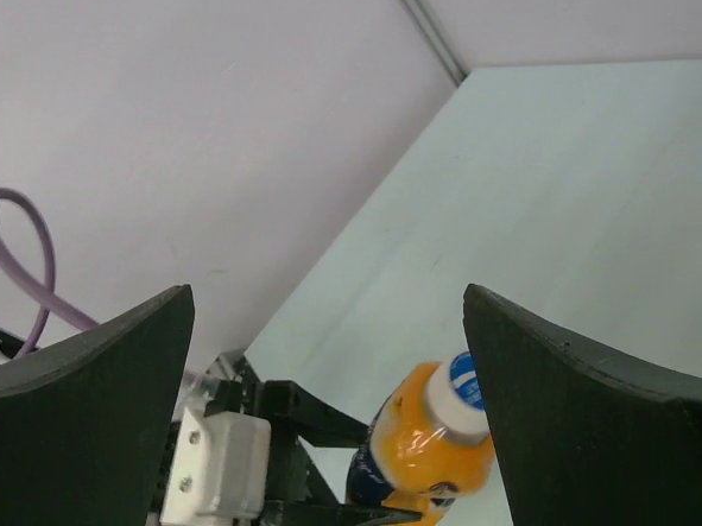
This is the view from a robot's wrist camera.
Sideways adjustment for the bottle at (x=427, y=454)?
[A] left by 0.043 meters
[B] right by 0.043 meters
B
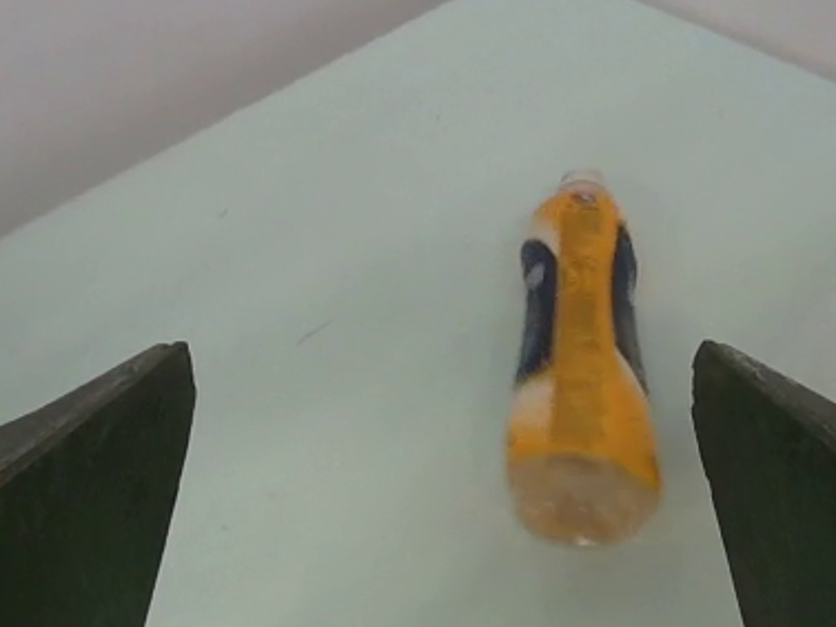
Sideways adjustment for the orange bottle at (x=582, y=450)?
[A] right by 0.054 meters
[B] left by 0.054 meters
A
